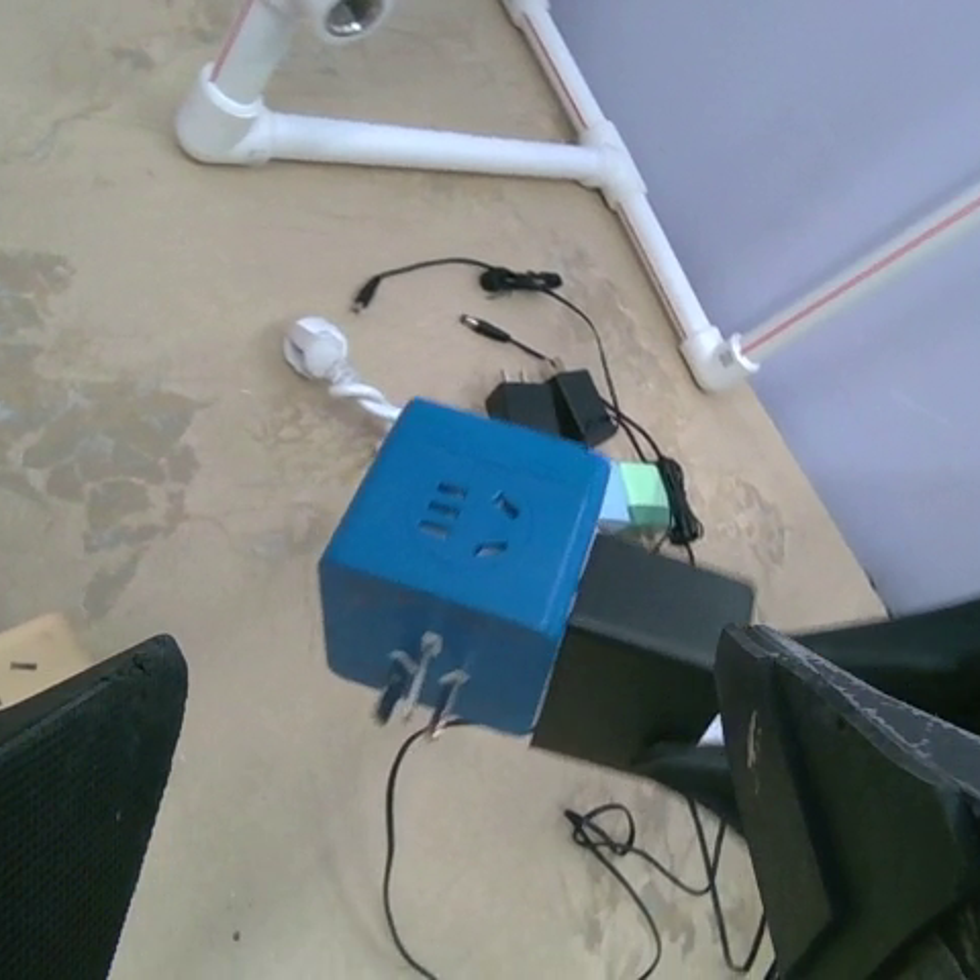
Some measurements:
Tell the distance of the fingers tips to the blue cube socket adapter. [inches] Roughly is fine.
2
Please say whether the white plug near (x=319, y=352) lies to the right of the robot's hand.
nope
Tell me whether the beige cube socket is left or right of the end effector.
left
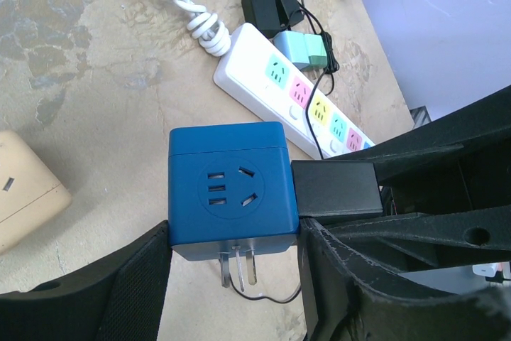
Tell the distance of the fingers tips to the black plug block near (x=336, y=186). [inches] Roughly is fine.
2
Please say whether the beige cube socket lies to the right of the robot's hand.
nope
